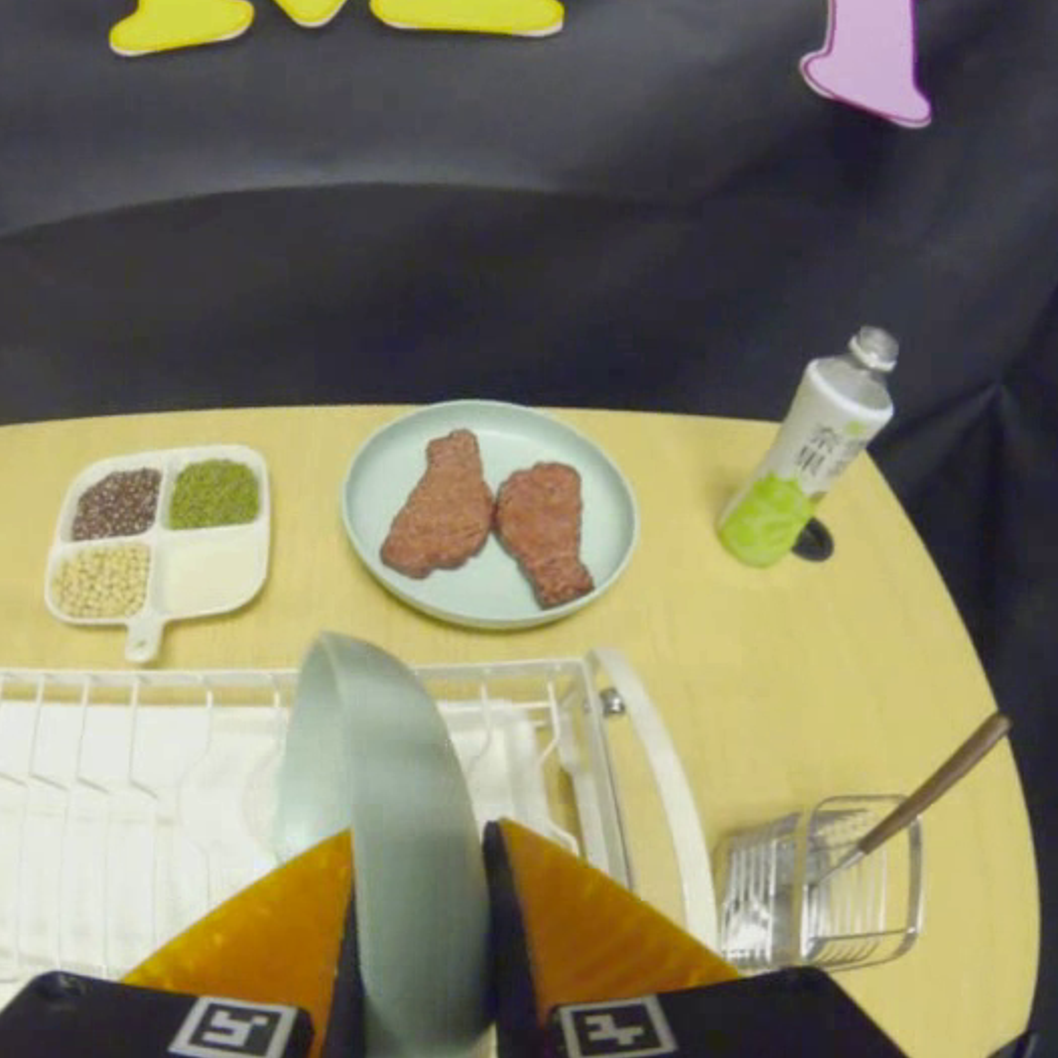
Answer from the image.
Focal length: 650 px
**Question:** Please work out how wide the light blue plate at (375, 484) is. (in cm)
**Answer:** roughly 21.5 centimeters

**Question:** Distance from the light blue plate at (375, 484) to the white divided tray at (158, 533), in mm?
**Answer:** roughly 165 millimeters

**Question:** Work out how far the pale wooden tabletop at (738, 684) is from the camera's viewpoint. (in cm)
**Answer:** roughly 40.3 centimeters

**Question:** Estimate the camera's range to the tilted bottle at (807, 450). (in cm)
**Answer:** roughly 35.9 centimeters

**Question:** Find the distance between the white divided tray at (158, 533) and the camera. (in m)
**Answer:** roughly 0.431 meters

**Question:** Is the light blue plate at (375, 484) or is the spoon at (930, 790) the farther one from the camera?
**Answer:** the light blue plate

